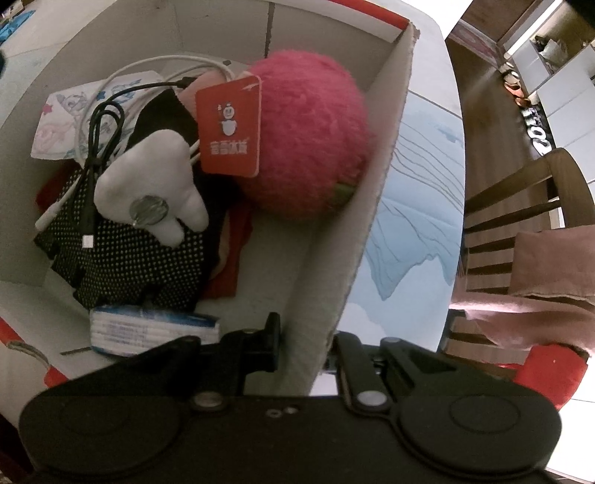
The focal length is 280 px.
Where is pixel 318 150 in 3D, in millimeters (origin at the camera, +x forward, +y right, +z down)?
(105, 9, -42)

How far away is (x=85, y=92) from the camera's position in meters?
0.116

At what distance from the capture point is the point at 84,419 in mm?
38

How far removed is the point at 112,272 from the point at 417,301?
0.213 m

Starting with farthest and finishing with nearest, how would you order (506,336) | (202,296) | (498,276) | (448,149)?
(498,276), (506,336), (448,149), (202,296)

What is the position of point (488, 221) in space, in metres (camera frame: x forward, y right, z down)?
(0.515, 0.439, -0.077)

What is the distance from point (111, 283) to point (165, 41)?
8.38 inches

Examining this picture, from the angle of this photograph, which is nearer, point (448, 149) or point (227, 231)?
point (227, 231)

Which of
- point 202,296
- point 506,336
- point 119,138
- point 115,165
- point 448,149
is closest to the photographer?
point 115,165

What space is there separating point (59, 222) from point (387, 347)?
7.09 inches

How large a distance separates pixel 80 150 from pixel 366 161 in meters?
0.156

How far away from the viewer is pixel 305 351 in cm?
9.8

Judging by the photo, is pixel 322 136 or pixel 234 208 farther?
pixel 234 208

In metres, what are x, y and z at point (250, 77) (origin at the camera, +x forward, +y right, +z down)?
(0.095, -0.018, -0.072)

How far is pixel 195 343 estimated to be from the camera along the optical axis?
3.28 inches

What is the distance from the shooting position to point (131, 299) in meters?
0.146

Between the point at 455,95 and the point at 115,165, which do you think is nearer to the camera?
the point at 115,165

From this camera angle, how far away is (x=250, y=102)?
99 mm

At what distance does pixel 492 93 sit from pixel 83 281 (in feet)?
7.625

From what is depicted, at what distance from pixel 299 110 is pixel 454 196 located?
19.3 centimetres

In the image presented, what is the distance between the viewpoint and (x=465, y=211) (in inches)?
23.28

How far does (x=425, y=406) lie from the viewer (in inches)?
1.98

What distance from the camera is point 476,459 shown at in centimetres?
3.1
